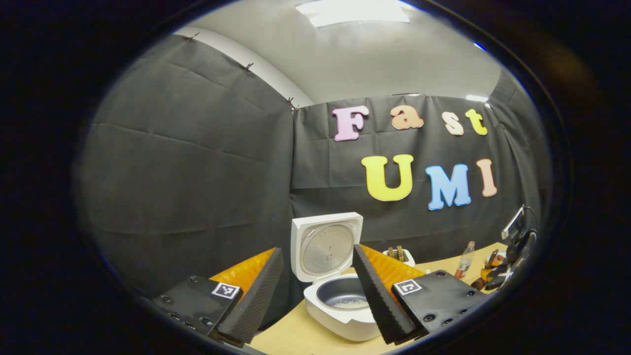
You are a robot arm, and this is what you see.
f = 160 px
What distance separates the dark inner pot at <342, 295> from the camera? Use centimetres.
44.1
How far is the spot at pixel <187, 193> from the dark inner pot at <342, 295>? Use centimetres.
77.6
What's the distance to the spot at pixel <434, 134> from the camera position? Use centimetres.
86.8
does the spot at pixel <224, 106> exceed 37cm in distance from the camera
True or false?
true
